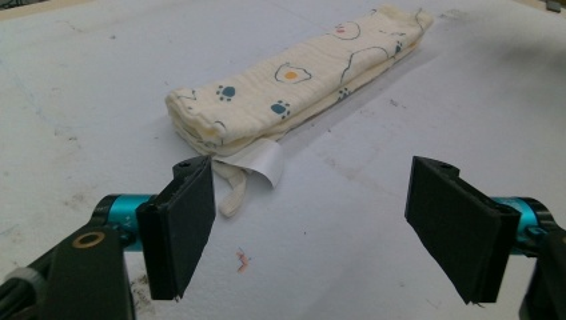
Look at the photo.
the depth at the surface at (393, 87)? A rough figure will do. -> around 28 cm
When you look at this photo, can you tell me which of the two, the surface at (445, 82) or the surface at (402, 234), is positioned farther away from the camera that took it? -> the surface at (445, 82)
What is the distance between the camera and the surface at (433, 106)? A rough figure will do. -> around 26 cm
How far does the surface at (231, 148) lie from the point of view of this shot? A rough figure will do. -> around 18 cm
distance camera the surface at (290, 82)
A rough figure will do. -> around 23 cm
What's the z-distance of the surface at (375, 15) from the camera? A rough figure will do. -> around 33 cm
